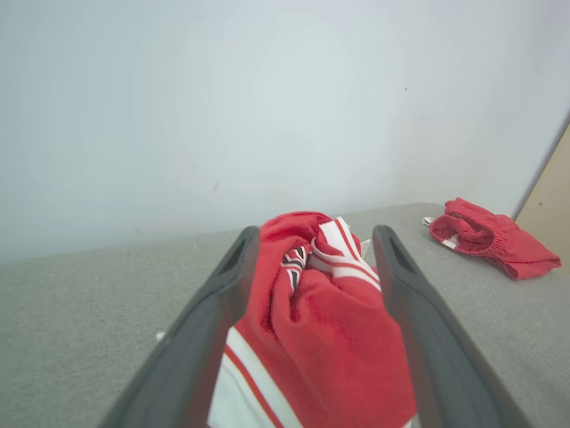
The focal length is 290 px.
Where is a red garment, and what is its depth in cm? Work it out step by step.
Position in the image: (490, 244)
Endpoints: (442, 215), (554, 268)
Apparent size = √((554 - 442)² + (268 - 215)²) = 124 px
Physical size ≈ 18.7 cm
Depth = focal length × physical size / apparent size = 290 × 18.7 / 124 = 43.7 cm
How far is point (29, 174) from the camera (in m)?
0.355
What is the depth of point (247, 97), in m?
0.456
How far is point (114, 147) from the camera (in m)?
0.393
